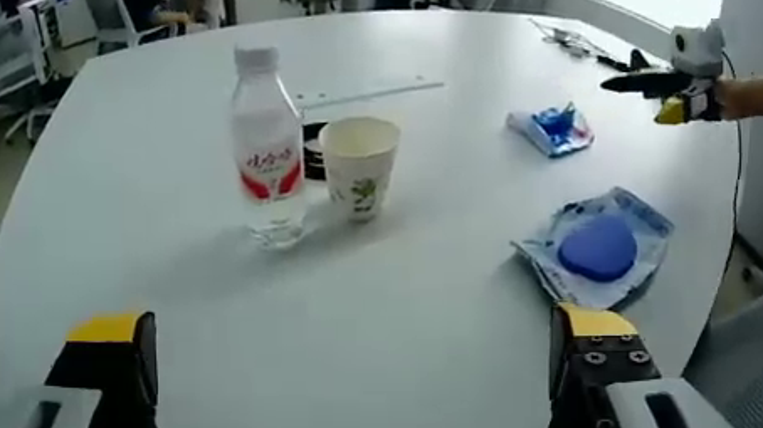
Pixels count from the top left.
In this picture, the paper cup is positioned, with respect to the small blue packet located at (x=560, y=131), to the left.
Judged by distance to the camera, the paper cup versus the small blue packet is closer.
